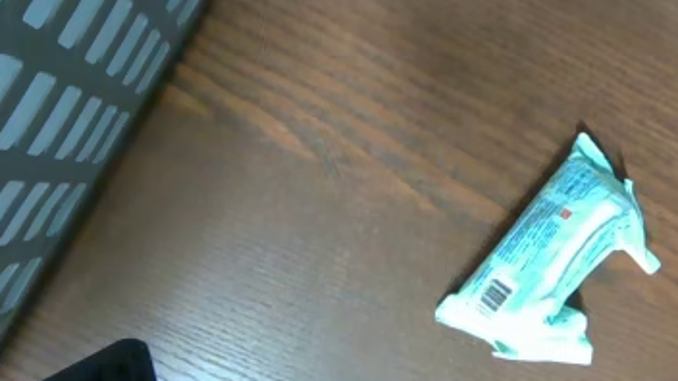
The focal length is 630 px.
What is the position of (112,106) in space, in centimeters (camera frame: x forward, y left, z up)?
(27.7, 9.2, 3.5)

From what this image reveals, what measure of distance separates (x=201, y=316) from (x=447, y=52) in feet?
0.636

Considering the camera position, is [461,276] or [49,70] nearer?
[49,70]

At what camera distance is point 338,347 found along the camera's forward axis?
1.118 ft

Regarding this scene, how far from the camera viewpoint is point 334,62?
0.349 metres

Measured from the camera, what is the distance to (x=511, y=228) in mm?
341

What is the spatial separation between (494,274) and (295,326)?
0.354ft

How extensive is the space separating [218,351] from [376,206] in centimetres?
11.0

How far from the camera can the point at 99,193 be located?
34.8 centimetres

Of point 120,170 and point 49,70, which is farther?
point 120,170

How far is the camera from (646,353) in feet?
1.100

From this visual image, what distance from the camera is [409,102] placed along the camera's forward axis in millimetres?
347

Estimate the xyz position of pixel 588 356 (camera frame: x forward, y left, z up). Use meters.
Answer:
(0.306, -0.127, -0.085)

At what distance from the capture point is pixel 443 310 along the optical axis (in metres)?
0.330

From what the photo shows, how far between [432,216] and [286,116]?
0.317 feet

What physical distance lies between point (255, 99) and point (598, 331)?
230 mm

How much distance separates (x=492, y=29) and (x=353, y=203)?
12.7 cm

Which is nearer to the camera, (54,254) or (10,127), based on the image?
(10,127)

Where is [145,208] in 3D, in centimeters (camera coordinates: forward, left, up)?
(34.8, 9.8, -0.9)

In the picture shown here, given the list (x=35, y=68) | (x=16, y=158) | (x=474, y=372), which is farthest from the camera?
(x=474, y=372)

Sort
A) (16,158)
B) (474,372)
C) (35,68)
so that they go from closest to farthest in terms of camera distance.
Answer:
(35,68) < (16,158) < (474,372)

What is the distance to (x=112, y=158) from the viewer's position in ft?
1.144

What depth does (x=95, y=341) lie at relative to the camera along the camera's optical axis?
1.132 feet
